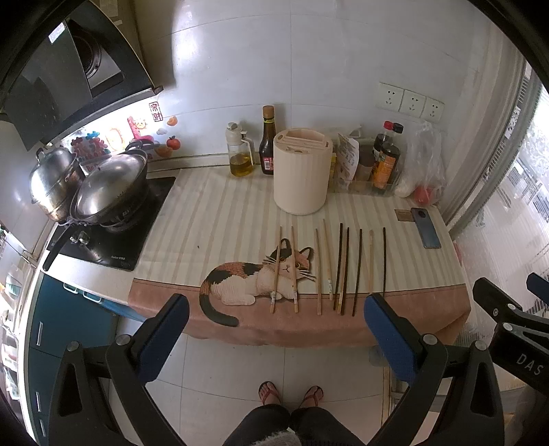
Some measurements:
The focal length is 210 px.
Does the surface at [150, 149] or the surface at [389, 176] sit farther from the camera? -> The surface at [150, 149].
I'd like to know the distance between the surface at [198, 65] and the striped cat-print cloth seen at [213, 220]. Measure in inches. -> 17.6 inches.
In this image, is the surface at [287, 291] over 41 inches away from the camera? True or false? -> False.
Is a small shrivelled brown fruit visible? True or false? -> False.
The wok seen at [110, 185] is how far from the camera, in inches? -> 17.8 inches.
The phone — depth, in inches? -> 20.1 inches.
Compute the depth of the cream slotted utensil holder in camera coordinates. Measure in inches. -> 17.6 inches.
